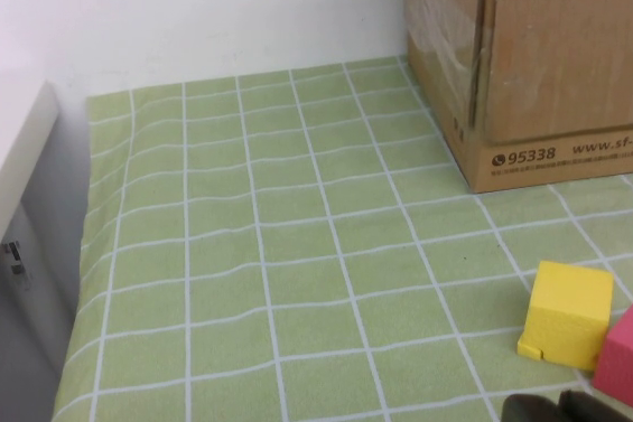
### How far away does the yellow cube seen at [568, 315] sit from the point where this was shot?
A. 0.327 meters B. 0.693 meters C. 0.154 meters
A

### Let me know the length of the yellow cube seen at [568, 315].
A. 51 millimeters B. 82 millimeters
A

